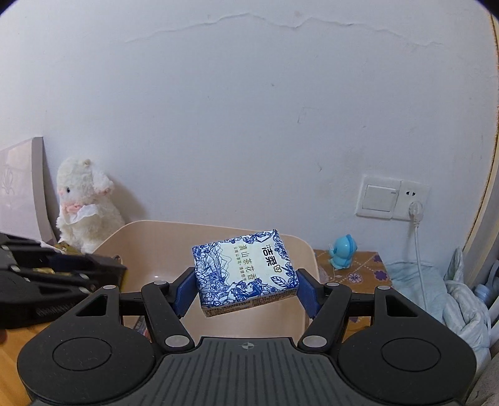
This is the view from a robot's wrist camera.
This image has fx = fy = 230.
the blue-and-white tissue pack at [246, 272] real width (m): 0.06
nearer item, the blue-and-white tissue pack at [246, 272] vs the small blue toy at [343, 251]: blue-and-white tissue pack
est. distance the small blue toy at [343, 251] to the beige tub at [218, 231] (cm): 24
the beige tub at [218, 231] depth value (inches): 14
